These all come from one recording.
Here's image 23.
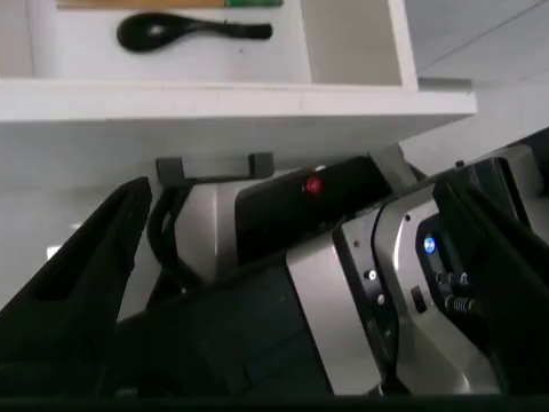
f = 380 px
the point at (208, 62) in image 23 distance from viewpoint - 0.386 m
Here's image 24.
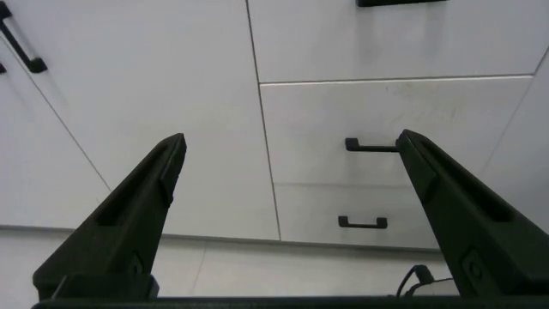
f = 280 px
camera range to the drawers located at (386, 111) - 0.417 m
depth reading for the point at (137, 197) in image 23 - 0.115 m
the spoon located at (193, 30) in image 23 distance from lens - 0.369 m
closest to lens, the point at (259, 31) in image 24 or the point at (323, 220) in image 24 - the point at (259, 31) in image 24
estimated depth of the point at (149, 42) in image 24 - 0.385 m
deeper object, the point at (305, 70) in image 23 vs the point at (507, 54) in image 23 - the point at (507, 54) in image 23
